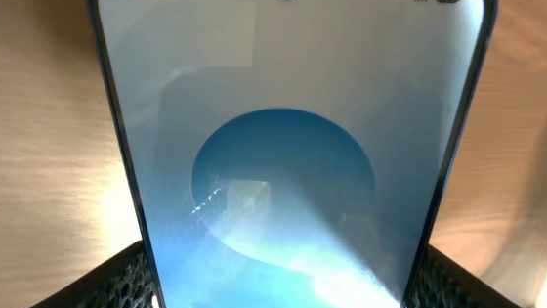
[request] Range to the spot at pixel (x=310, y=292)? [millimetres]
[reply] The spot at pixel (x=310, y=292) sits about 89 millimetres away.
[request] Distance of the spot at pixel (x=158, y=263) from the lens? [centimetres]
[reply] That's 8.8 centimetres.
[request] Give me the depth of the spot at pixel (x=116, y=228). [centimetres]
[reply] Depth: 16.2 centimetres.
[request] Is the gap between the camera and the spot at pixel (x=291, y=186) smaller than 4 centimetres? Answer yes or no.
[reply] No
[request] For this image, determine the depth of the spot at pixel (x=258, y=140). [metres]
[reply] It's about 0.070 metres away.
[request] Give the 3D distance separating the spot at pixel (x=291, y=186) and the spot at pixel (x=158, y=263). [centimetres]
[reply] About 4.4 centimetres apart.
